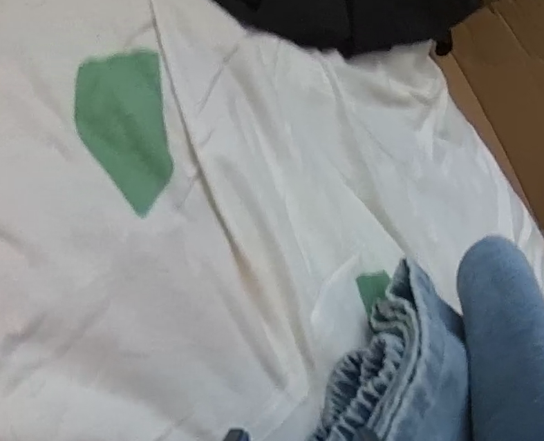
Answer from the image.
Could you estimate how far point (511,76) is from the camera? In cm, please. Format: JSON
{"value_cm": 60.6}
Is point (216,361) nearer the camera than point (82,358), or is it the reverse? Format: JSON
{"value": "point (82,358)"}
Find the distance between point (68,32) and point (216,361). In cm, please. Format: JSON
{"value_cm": 17.1}
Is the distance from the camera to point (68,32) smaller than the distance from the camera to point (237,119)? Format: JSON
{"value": true}
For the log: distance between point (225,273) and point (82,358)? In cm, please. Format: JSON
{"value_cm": 7.9}
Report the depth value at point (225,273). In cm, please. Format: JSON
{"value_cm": 23.7}
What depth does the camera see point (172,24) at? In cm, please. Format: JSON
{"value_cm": 26.2}
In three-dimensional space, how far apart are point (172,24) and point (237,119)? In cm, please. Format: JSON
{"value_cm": 6.5}
